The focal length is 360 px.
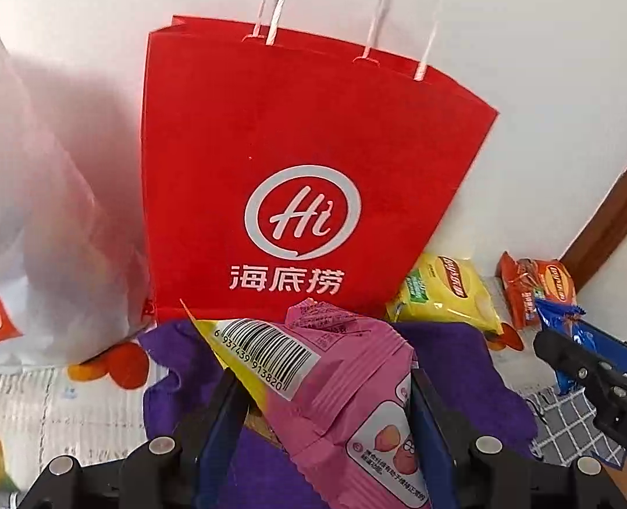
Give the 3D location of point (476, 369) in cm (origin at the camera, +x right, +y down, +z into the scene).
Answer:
(18.3, 12.7, 35.8)

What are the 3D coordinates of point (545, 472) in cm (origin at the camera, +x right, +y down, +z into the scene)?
(5.4, 4.9, 5.9)

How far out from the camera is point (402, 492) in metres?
0.077

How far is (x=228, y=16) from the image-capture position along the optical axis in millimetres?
227

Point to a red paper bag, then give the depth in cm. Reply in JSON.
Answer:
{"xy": [307, 184], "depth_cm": 24.0}

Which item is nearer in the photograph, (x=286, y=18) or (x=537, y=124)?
(x=286, y=18)

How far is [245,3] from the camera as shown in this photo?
0.729 feet

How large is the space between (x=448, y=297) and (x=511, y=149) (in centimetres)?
20.4

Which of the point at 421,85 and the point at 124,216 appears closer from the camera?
the point at 421,85

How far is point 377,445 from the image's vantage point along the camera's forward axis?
3.31 inches

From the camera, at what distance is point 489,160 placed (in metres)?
0.389

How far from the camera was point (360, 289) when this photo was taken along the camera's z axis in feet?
1.054

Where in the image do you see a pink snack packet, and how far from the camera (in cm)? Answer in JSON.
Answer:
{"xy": [354, 405], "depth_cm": 9.0}

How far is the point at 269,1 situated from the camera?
0.225 metres

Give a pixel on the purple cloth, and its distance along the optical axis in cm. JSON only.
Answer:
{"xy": [447, 364], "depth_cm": 36.4}

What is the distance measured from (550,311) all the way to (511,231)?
0.369 m

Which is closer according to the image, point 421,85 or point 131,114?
point 421,85

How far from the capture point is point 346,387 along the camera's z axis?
94 millimetres

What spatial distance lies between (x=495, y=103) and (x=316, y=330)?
351mm
